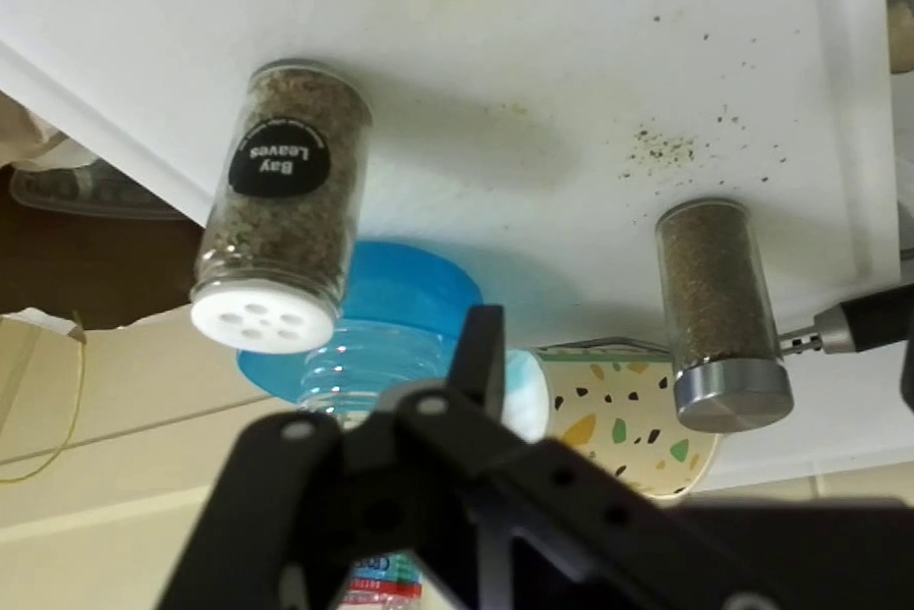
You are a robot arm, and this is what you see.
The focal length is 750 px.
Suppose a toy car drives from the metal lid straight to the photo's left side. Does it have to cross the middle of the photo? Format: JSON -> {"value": "yes"}
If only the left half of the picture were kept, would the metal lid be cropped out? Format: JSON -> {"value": "yes"}
